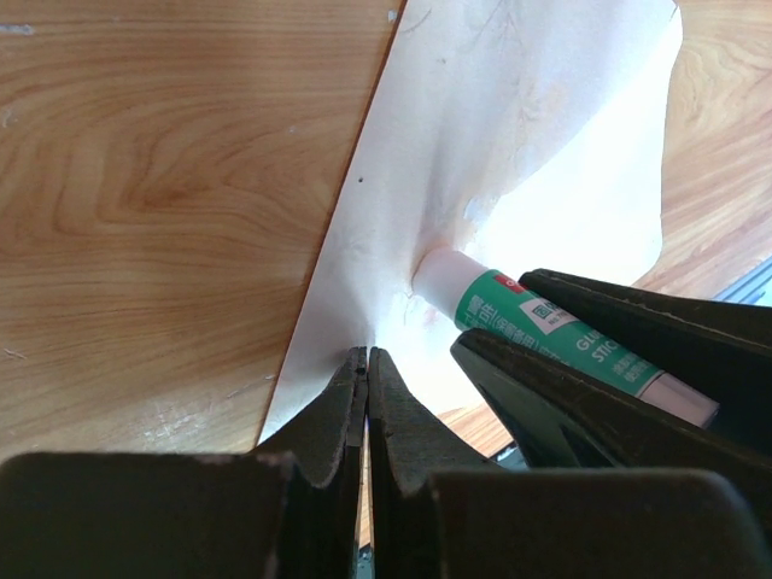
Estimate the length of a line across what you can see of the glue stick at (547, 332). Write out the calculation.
Physical size: about 7.8 cm
Opposite edges: (417, 270), (715, 414)
Size in pixels = sqrt((715 - 417)^2 + (414 - 270)^2) = 331 px
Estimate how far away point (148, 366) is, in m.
0.109
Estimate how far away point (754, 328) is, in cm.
10.0
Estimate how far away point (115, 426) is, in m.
0.110
